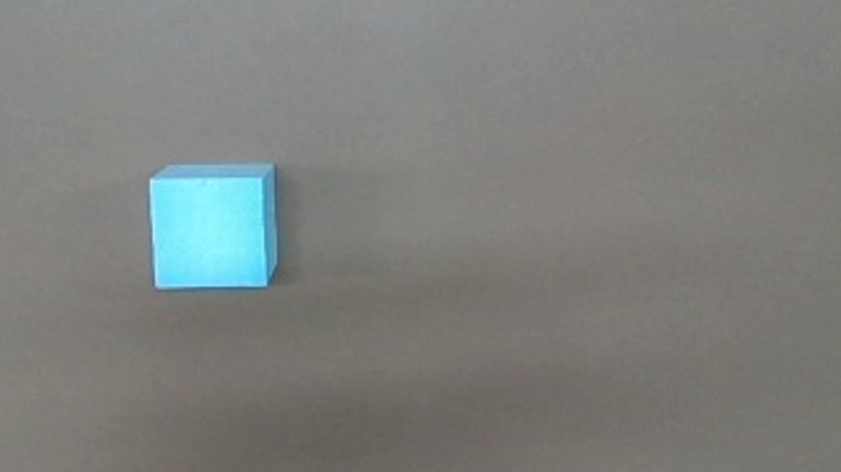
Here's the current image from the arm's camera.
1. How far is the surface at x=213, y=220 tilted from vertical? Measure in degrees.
85 deg
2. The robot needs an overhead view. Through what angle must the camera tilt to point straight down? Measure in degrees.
13 deg
